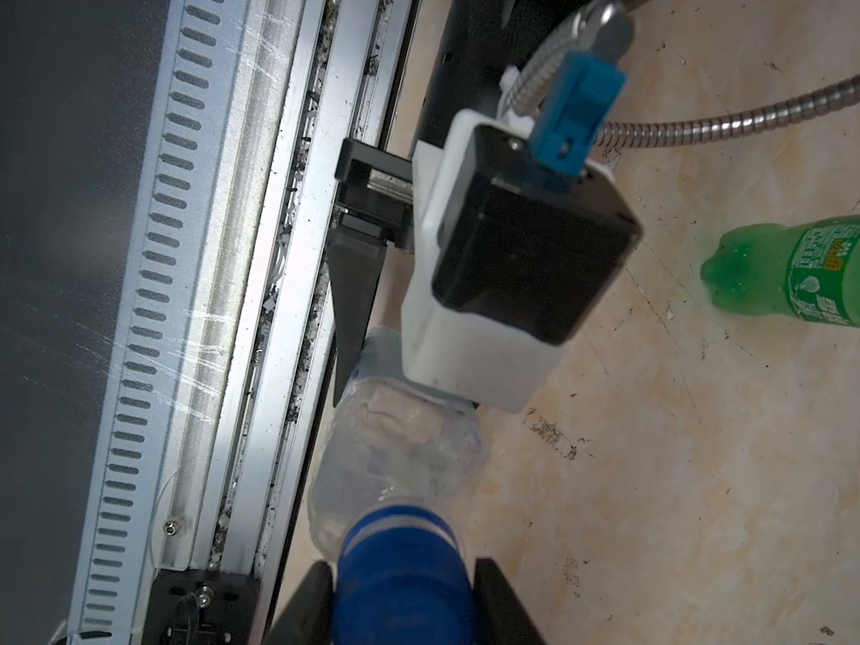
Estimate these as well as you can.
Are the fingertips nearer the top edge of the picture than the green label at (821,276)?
No.
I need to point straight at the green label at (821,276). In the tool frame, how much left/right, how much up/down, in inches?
It's 9.5 inches right and 0.8 inches up.
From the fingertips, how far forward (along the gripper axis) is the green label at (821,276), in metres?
0.173 metres or so.
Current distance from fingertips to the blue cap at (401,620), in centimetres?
It's 1.1 centimetres.
